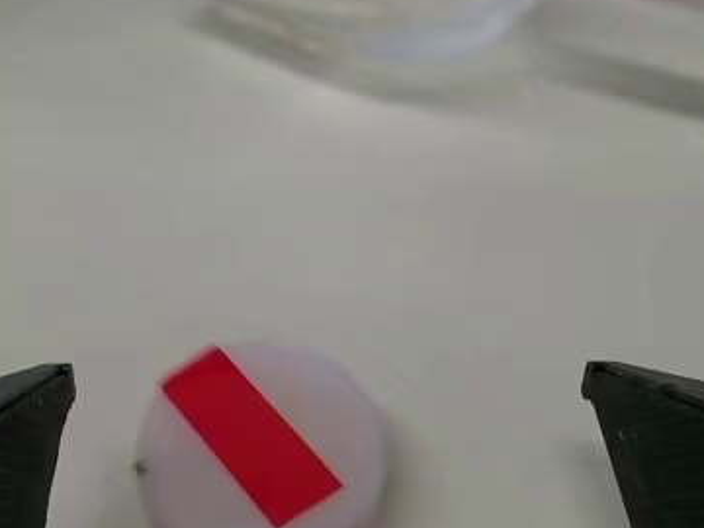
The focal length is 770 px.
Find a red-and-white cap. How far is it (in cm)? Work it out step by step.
Location: (264, 452)
Edges: (140, 459), (382, 494)
Apparent size = sqrt((382 - 140)^2 + (494 - 459)^2) = 245 px
Actual size: about 3.4 cm
Depth = focal length * actual size / apparent size = 770 * 3.4 / 245 = 10.7 cm
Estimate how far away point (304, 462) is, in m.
0.107
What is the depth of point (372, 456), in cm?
10.8
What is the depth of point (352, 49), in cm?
19.5
